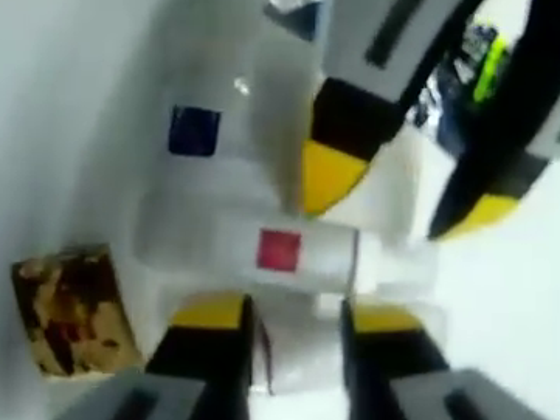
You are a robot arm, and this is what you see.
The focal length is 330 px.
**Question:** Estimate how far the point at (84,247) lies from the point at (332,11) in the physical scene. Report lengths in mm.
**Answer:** approx. 139 millimetres

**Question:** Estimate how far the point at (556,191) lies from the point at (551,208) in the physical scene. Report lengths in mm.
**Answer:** approx. 15 millimetres

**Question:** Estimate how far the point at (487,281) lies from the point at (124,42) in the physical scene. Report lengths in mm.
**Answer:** approx. 243 millimetres

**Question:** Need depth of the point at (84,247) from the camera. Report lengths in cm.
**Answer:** approx. 13.1 centimetres

